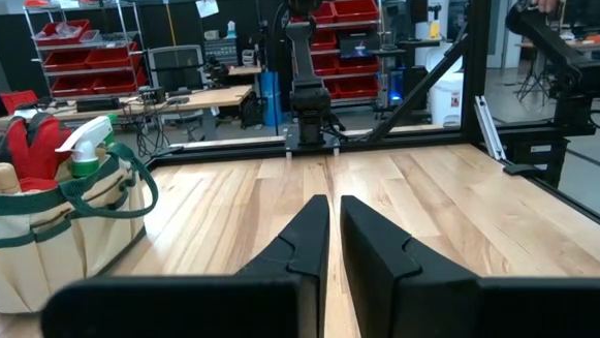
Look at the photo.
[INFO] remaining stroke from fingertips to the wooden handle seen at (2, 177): 7.5 inches
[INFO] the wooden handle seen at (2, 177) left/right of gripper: Left
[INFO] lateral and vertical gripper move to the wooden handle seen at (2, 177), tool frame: 11.7 inches left, 2.8 inches down
